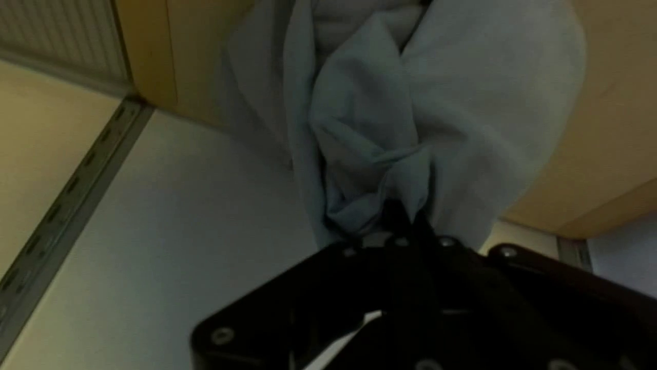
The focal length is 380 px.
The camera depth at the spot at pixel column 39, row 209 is 415 millimetres.
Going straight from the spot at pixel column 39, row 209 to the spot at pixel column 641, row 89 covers 595 millimetres.
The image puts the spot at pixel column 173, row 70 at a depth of 425 millimetres.
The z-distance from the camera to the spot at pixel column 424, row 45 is 166 millimetres.
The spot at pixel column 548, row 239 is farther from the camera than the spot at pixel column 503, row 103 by 378 millimetres.
